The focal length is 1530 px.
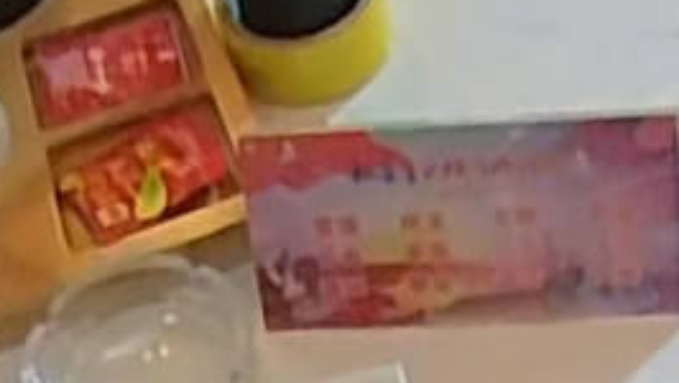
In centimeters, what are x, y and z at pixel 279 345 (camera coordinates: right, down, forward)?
(-2.8, 7.4, 73.6)

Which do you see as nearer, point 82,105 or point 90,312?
point 90,312

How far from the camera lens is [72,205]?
78.3 cm

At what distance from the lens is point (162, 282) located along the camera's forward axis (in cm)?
74.9

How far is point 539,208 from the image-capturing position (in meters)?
0.695

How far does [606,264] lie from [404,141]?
0.111 m

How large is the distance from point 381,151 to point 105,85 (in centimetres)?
21.4

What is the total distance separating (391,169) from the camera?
0.700 meters

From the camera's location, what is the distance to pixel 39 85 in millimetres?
854

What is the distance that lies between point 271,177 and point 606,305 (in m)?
0.165

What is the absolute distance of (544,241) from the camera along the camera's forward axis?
0.704 metres

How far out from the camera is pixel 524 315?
28.15 inches

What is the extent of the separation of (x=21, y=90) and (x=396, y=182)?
0.823 ft

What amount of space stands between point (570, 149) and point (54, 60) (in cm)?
32.2

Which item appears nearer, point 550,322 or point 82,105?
point 550,322

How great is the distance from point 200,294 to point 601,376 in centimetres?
19.7

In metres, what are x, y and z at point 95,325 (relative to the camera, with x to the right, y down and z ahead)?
(-0.117, 0.064, 0.745)

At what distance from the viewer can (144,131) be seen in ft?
2.651

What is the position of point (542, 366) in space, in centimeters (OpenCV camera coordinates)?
(9.1, 7.9, 68.5)

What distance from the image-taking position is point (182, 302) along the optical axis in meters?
0.745
